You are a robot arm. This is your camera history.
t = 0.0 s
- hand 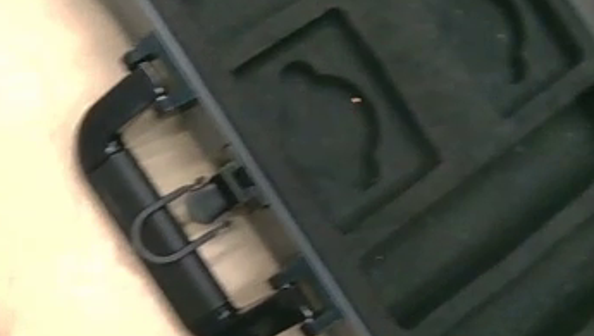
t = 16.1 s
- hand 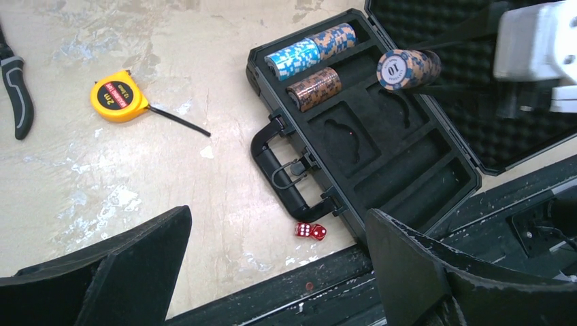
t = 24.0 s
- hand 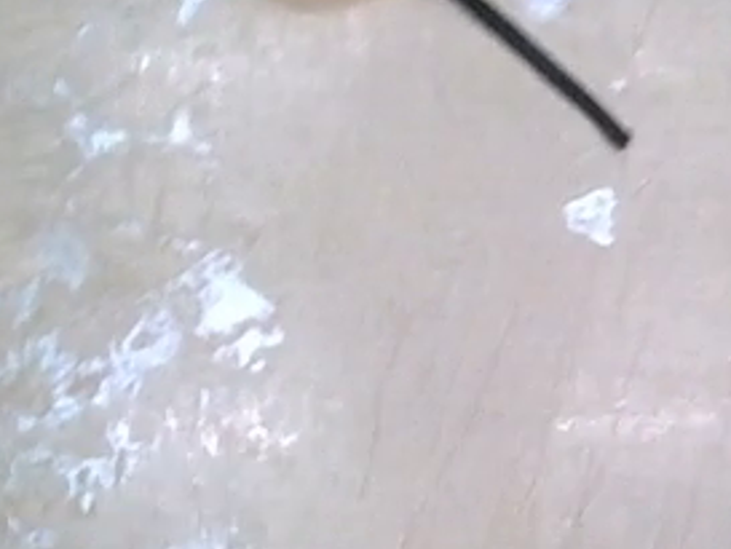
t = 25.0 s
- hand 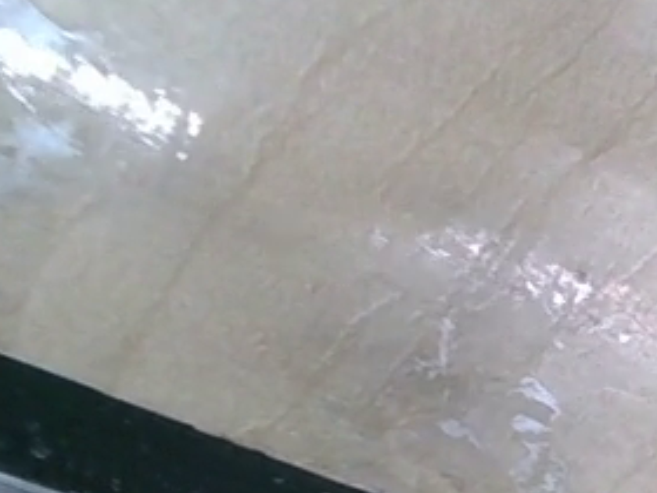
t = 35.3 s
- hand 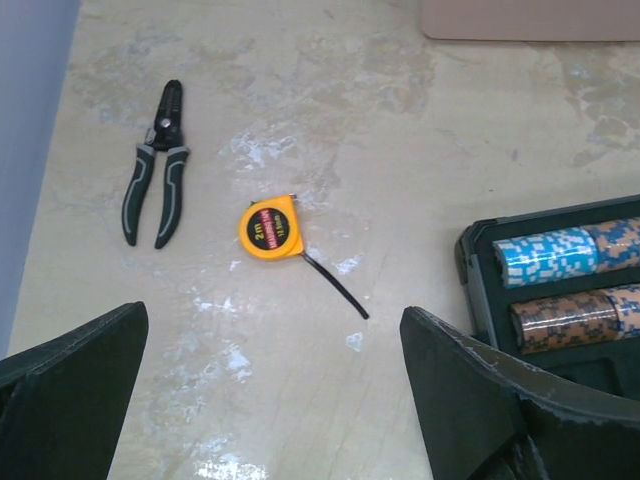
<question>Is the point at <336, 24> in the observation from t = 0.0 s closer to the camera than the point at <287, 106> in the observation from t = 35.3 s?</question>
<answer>Yep</answer>
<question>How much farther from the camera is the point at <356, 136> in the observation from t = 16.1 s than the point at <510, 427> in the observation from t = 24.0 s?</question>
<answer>2.6 in</answer>
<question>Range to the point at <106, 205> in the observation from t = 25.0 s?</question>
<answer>8.0 in</answer>
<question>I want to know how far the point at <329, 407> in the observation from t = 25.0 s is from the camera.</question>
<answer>8.5 in</answer>
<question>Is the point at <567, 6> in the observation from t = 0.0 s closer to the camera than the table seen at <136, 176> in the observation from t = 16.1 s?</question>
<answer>Nope</answer>
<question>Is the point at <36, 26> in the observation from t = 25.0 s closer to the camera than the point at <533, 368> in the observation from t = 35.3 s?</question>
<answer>Nope</answer>
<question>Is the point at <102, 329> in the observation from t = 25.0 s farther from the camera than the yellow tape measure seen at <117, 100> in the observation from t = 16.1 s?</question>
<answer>Nope</answer>
